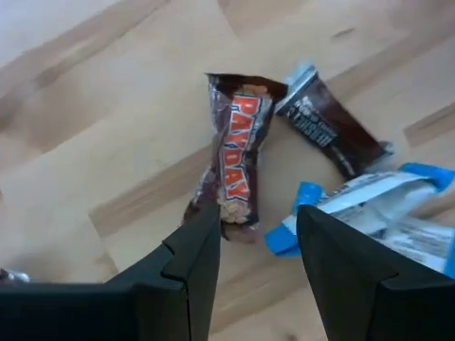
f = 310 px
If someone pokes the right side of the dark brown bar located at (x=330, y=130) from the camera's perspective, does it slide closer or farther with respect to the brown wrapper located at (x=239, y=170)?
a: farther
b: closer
b

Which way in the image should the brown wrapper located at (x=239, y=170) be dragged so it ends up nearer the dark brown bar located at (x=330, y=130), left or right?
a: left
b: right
b

